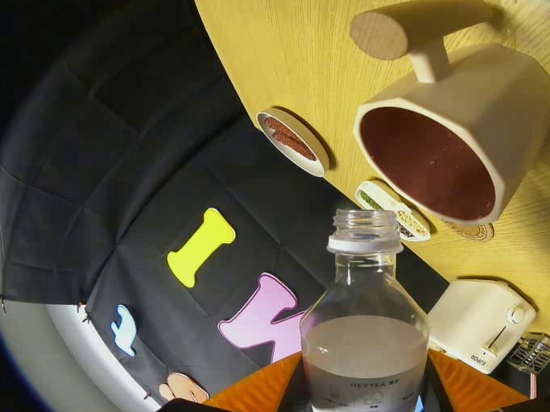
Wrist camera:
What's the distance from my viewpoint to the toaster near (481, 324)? 253 mm.
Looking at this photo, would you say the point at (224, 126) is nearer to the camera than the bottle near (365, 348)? No.
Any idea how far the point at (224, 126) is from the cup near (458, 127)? 1066 mm.
